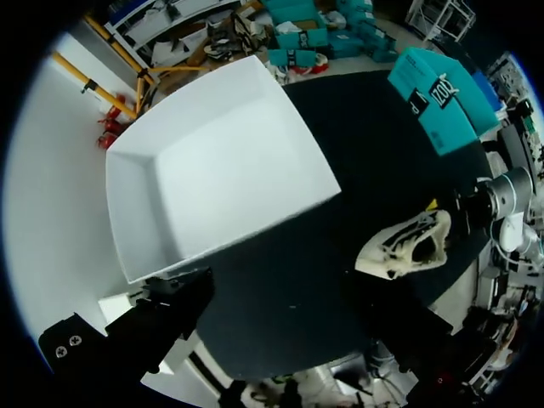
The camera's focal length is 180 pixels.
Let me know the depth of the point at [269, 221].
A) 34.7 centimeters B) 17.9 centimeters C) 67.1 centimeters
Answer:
A
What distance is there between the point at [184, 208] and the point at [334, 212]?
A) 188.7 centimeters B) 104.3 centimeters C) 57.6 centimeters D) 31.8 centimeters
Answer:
D
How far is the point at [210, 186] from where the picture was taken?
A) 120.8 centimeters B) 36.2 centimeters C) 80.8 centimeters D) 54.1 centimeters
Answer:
B
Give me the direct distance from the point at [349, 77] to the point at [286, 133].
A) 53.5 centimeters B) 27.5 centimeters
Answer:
B
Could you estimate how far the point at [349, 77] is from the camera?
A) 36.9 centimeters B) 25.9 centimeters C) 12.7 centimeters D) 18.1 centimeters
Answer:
A
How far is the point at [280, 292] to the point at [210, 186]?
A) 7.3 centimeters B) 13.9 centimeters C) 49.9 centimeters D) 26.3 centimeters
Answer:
D
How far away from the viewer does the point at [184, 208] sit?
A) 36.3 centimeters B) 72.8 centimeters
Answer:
A
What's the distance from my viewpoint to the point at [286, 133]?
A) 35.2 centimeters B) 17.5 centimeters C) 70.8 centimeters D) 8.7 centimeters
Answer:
A
